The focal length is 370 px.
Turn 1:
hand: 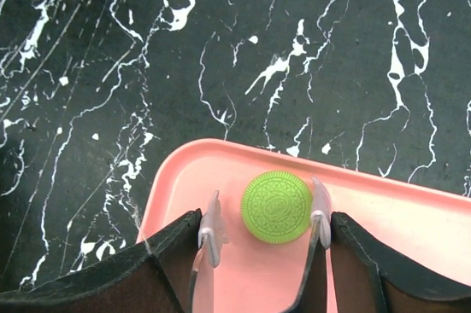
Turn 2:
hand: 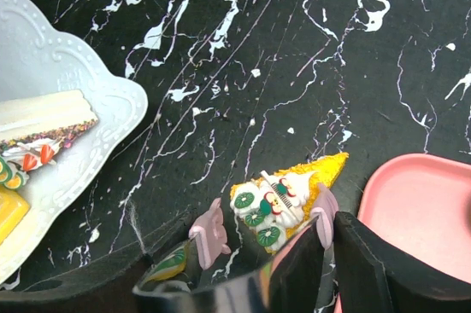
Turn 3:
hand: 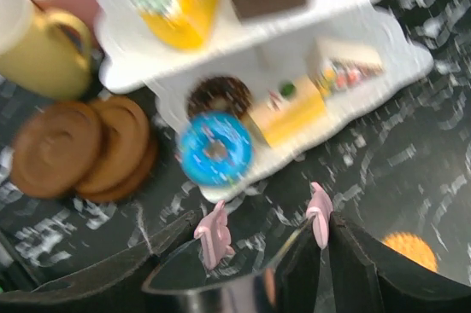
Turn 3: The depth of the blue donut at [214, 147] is 32.8 centimeters.
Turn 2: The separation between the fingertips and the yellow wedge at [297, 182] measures 6.0 centimeters.
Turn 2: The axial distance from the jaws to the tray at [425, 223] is 4.1 centimeters.
